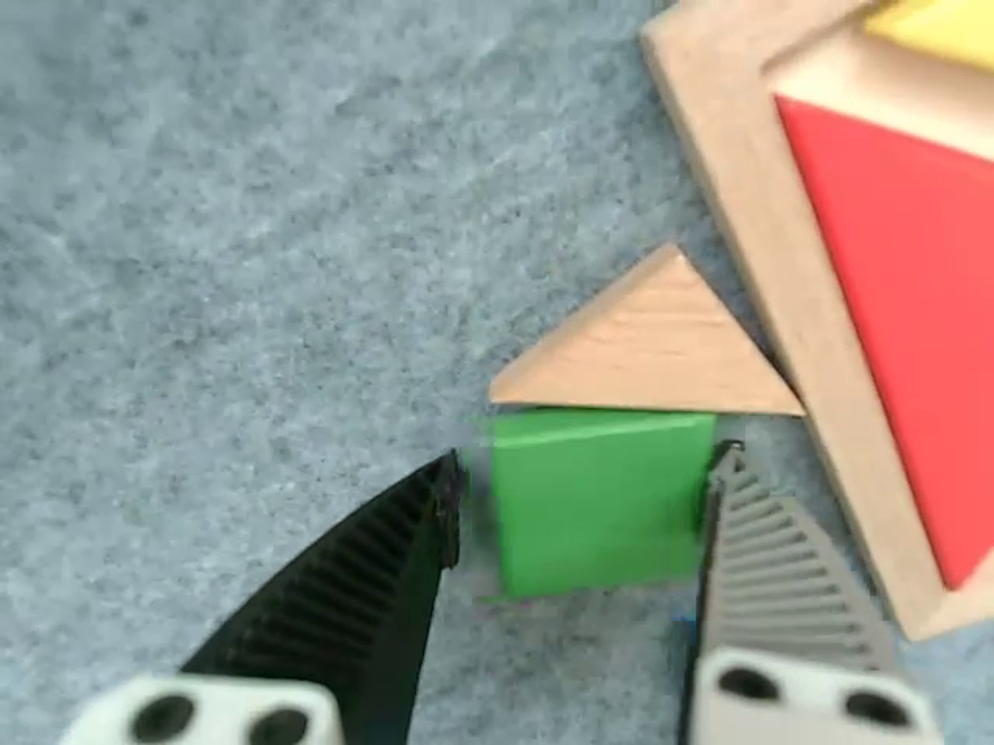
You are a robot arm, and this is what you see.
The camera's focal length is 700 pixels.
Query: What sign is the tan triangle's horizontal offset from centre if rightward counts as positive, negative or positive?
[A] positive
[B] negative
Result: A
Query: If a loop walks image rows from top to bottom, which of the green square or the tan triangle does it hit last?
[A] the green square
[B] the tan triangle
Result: A
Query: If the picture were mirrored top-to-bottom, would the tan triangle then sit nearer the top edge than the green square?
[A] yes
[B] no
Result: B
